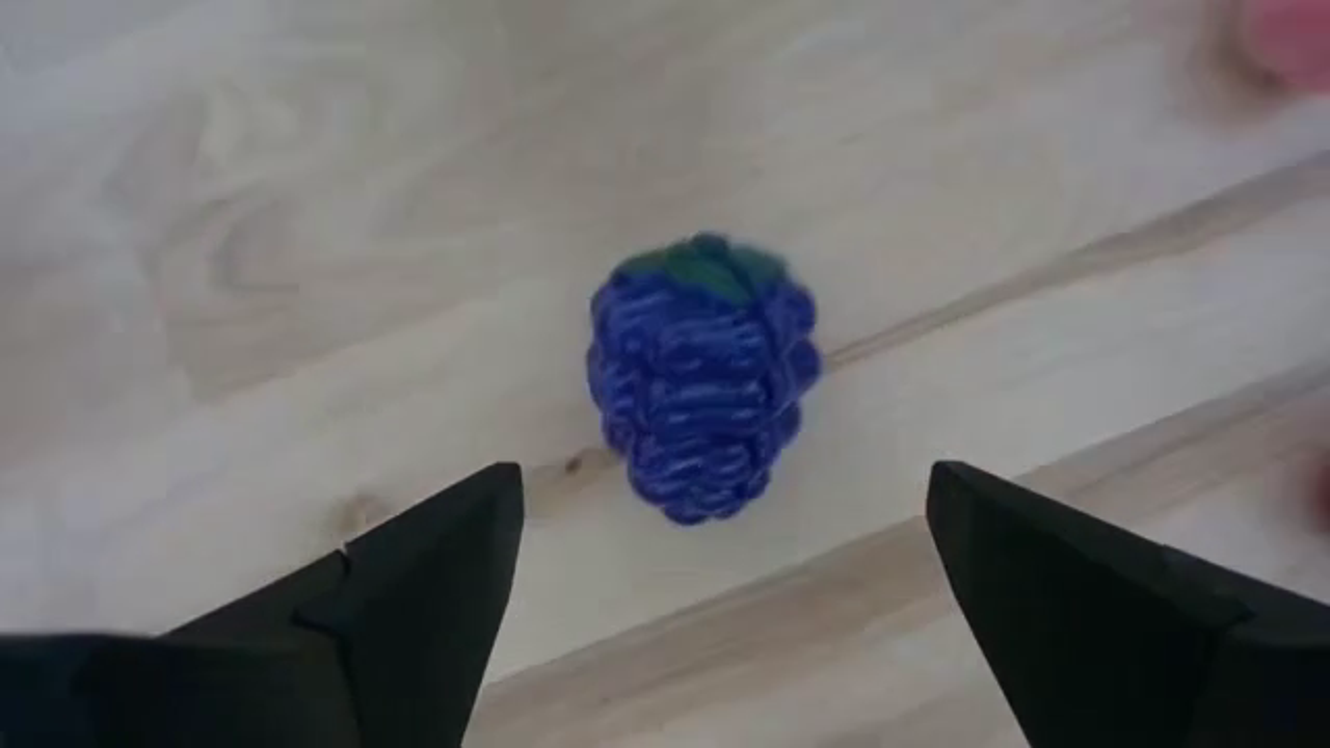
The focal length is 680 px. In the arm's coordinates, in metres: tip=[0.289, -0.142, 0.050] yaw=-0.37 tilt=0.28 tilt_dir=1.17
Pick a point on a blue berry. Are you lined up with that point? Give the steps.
Blue berry: pixel (705, 375)
Spot straight below the gripper: (720, 466)
Gap right in the image: about -0.004 m
Gap up in the image: about 0.019 m
Image right, in the arm's axes = (cos(yaw), sin(yaw)) = (cos(-0.37), sin(-0.37)) = (0.932, -0.362)
Image up, in the arm's axes = (-sin(yaw), cos(yaw)) = (0.362, 0.932)
Move = gap right * image right + gap up * image up = -0.004 * (0.932, -0.362) + 0.019 * (0.362, 0.932) = (0.003, 0.019) m
Target = tip + move = (0.289, -0.142) + (0.003, 0.019) = (0.292, -0.123) m
Distance to move = sqrt(0.003^2 + 0.019^2) = 0.019 m
Lined up (within 0.02 m)? 0.019 < 0.02, so yes
